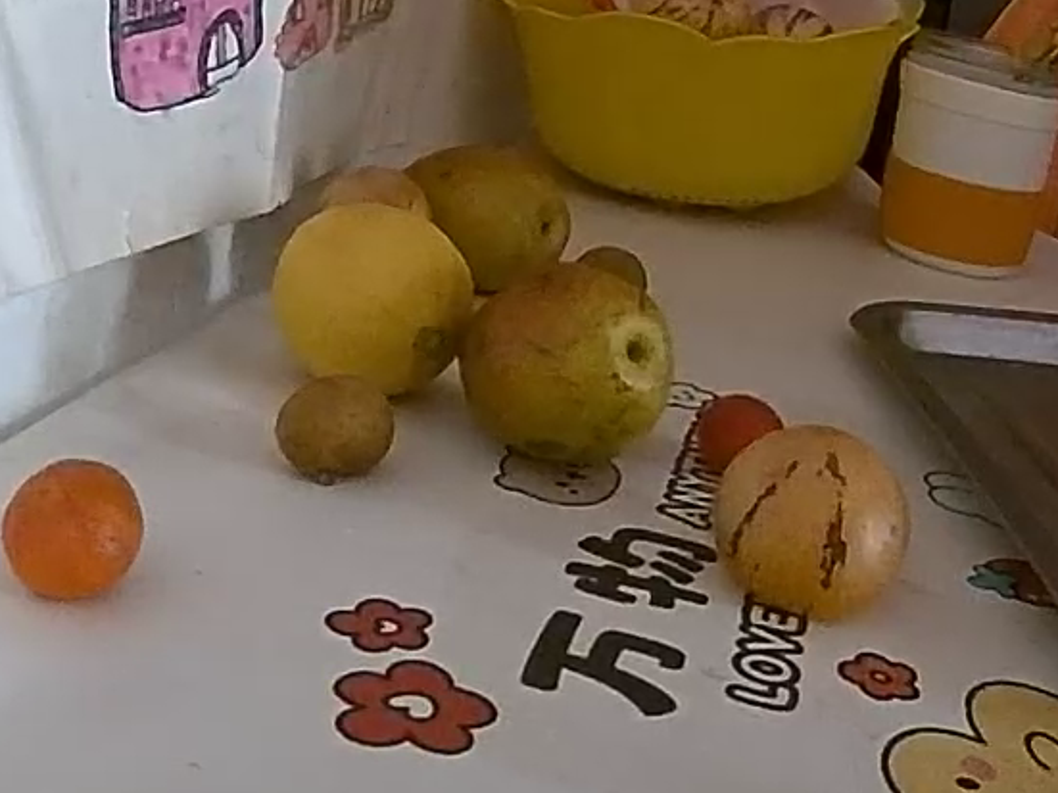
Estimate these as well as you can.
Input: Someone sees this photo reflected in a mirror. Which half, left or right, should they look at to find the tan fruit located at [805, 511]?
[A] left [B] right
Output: [A]
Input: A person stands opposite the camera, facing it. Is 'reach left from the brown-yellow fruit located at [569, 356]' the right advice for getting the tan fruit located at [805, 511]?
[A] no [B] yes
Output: [B]
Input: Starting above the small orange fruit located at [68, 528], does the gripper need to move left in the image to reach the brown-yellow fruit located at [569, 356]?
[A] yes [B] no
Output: [B]
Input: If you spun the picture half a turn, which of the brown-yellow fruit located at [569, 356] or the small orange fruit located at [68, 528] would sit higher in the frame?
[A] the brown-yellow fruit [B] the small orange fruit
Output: [B]
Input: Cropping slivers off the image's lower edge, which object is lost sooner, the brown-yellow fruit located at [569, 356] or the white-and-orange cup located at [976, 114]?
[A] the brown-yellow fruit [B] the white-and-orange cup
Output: [A]
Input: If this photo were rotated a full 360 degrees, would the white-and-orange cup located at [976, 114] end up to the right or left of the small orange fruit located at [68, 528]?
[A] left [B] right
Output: [B]
